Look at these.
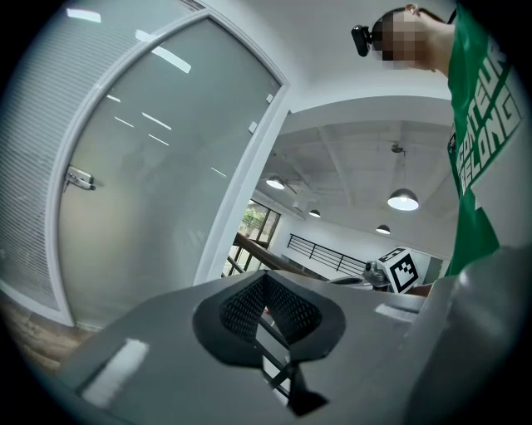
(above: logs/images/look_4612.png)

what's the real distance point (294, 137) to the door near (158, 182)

3.18 m.

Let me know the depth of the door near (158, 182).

0.50 m.

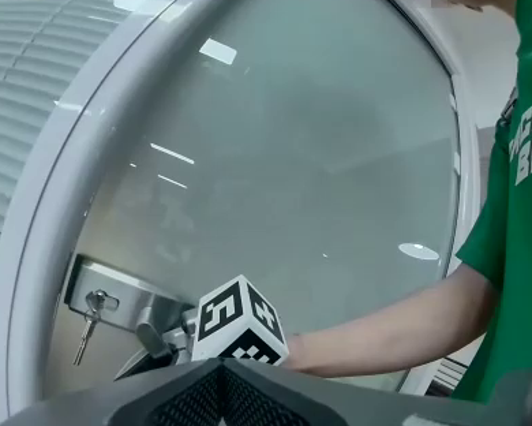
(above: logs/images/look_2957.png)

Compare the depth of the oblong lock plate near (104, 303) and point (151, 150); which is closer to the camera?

The oblong lock plate near (104, 303).

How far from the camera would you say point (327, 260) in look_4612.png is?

5.37 m.

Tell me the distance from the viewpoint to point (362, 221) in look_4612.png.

4.67 m.

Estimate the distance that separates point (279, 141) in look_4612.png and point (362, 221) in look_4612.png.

4.76 m.

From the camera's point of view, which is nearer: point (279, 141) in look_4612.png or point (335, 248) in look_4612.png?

Point (279, 141) in look_4612.png.

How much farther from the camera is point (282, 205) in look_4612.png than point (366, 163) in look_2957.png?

5.12 m.

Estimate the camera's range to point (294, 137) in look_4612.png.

2.90 m.

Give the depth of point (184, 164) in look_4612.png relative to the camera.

0.57 m.

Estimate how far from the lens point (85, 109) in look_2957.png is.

0.16 m.

